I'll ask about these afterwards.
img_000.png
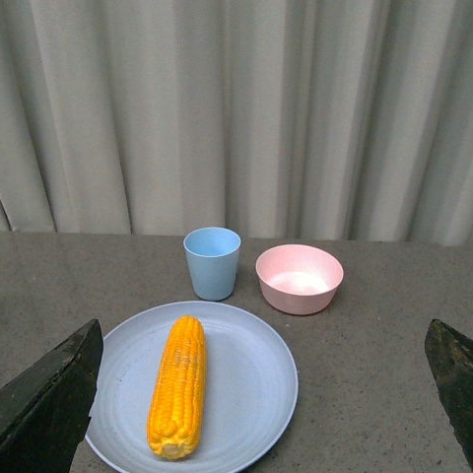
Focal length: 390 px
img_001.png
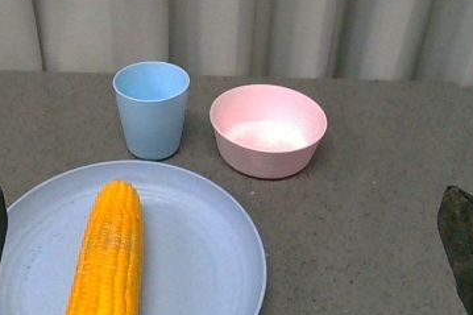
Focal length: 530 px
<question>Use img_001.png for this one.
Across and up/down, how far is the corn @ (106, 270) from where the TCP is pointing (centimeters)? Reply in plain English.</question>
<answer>Move the gripper 5.3 centimeters left and 22.9 centimeters down.</answer>
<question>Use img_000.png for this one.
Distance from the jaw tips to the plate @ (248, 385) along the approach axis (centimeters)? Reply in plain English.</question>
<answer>The plate @ (248, 385) is 21.2 centimeters ahead.</answer>
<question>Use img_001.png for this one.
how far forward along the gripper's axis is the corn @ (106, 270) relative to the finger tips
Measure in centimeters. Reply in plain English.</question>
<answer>17.6 centimeters forward.</answer>
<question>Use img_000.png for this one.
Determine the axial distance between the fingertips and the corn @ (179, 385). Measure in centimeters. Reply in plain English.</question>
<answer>That'd be 17.3 centimeters.</answer>
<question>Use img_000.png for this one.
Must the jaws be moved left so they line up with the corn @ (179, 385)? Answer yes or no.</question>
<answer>Yes.</answer>
